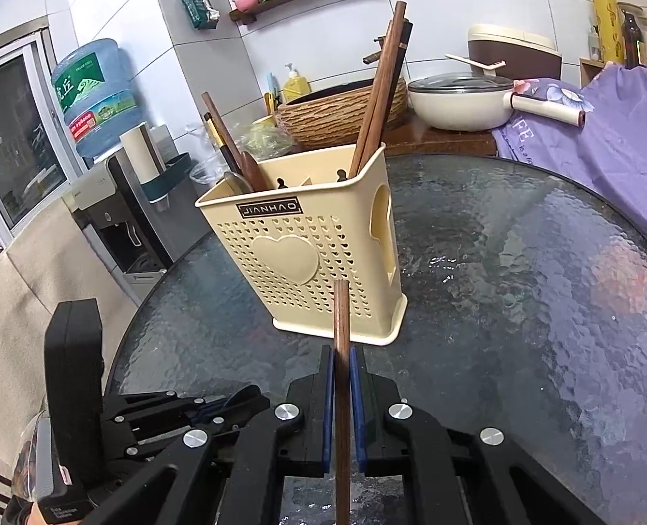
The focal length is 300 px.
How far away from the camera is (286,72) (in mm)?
1004

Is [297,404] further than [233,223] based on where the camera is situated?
No

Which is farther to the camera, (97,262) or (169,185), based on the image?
(97,262)

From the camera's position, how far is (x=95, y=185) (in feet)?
2.291

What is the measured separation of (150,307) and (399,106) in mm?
762

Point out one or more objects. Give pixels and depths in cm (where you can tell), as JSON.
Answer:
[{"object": "purple floral cloth", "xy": [630, 133]}, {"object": "white pan", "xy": [461, 100], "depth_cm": 54.1}, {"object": "brown chopstick", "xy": [341, 399], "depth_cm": 10.9}, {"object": "rice cooker", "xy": [513, 52], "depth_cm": 54.1}, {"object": "woven basket", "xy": [340, 109], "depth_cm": 66.9}, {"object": "water dispenser", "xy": [98, 158]}]

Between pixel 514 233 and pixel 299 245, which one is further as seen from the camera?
pixel 514 233

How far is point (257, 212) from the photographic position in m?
0.201

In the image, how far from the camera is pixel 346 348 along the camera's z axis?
0.119 m

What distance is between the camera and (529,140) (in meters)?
0.518

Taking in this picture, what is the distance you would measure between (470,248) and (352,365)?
0.271 m

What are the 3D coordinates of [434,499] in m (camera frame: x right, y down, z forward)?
(0.022, 0.048, 0.043)

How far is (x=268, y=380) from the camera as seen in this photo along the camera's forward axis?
0.261m

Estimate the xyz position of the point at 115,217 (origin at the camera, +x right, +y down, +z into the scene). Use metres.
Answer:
(-0.675, -0.153, 0.788)

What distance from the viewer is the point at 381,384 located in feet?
0.302

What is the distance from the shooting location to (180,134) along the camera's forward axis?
0.858 m

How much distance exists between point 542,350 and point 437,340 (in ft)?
0.317

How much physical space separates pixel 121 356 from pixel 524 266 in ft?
1.793
